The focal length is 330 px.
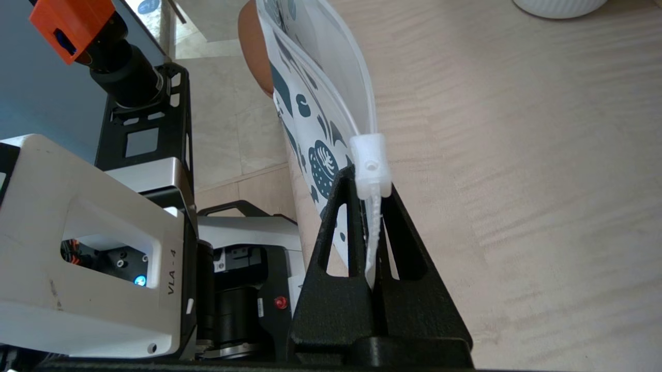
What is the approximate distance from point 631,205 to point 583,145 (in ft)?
0.175

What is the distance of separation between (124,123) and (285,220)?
16.81 inches

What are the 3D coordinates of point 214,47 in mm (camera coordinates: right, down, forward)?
(-611, -707, 1690)

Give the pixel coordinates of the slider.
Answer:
(370, 165)

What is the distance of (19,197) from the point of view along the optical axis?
249mm

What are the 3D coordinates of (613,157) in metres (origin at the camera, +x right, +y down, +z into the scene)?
(0.206, -0.020, 0.244)

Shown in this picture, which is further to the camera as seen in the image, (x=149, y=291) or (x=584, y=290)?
(x=149, y=291)

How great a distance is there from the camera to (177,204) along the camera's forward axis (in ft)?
1.662

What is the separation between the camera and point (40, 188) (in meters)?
0.268

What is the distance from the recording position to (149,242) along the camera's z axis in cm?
41.7

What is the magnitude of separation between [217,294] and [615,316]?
81.9cm

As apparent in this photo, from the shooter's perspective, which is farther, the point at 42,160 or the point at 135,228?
the point at 135,228

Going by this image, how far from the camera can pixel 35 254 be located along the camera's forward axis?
0.834 ft

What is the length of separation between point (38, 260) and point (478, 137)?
36.4 centimetres

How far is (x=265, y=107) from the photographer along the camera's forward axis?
1.423 m

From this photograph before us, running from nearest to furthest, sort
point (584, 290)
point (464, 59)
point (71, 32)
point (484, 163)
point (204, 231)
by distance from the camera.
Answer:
point (584, 290) < point (484, 163) < point (464, 59) < point (71, 32) < point (204, 231)

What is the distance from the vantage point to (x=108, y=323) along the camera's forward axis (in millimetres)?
319

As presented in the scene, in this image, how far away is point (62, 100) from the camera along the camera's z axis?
882mm
